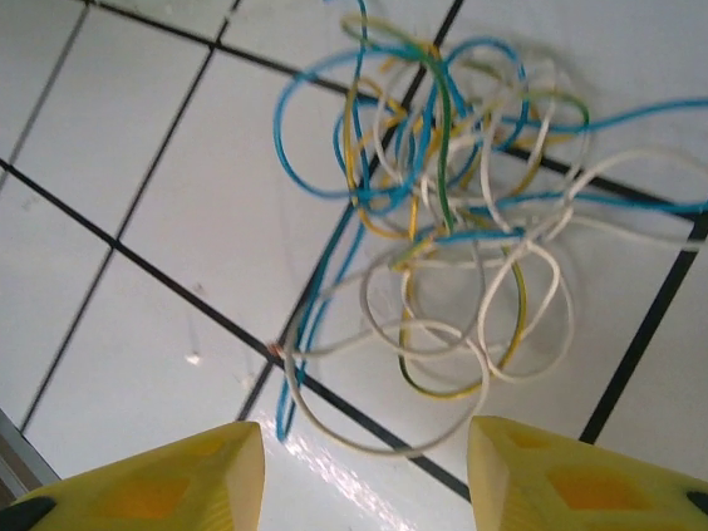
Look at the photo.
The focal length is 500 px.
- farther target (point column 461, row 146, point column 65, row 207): point column 65, row 207
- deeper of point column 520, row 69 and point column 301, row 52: point column 301, row 52
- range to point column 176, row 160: 8.5 in
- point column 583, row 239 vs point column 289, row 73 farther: point column 289, row 73
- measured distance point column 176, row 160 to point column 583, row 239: 6.6 in
